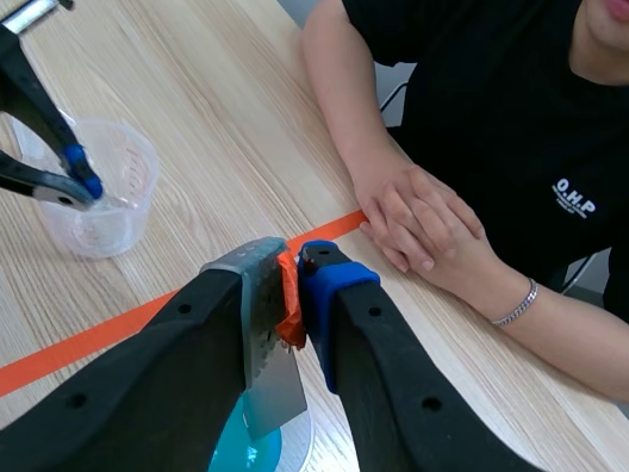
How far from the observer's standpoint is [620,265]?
1.771 feet

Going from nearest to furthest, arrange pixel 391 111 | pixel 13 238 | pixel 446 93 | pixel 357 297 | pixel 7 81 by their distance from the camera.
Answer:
pixel 357 297, pixel 7 81, pixel 13 238, pixel 446 93, pixel 391 111

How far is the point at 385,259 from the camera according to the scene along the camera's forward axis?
522 millimetres

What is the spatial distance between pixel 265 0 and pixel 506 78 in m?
0.388

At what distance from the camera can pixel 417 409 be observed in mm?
65

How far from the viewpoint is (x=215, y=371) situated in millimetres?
94

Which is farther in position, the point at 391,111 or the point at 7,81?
the point at 391,111

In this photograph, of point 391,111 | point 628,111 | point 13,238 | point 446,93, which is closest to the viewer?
point 13,238

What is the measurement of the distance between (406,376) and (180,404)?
1.54 inches

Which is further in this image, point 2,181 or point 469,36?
point 469,36

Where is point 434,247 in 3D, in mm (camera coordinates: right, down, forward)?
(123, 12, 475)

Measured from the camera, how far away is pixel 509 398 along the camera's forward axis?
0.477 m

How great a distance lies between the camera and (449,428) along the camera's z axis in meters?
0.061

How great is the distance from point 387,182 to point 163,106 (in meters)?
0.263

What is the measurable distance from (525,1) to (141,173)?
440 mm

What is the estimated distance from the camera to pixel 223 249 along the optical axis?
0.459 meters

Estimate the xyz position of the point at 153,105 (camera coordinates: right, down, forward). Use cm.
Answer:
(-17.8, -14.4, 52.7)

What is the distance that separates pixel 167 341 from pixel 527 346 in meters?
0.520

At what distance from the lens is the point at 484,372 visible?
1.586 ft

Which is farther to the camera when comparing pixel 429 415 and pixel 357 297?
pixel 357 297

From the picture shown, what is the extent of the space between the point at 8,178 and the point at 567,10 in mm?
524

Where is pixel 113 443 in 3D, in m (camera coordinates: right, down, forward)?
(-0.027, 0.028, 0.063)

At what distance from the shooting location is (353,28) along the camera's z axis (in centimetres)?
61.2
